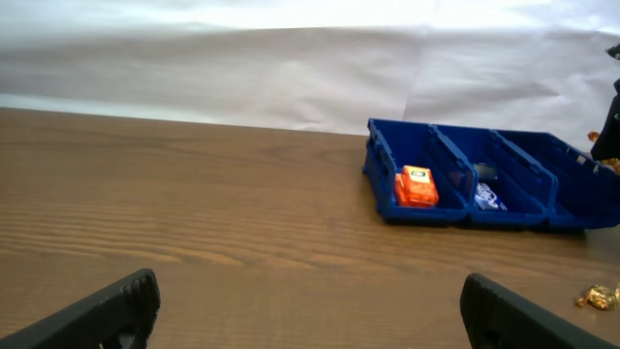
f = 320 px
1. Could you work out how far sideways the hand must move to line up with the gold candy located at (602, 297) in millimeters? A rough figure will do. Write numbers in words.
Two hundred eighty-six millimetres right
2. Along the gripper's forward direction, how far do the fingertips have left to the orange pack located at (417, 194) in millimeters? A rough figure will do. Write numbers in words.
Two hundred seventy-three millimetres
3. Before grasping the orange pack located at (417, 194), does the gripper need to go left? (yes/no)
No
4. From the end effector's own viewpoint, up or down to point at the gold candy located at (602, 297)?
Down
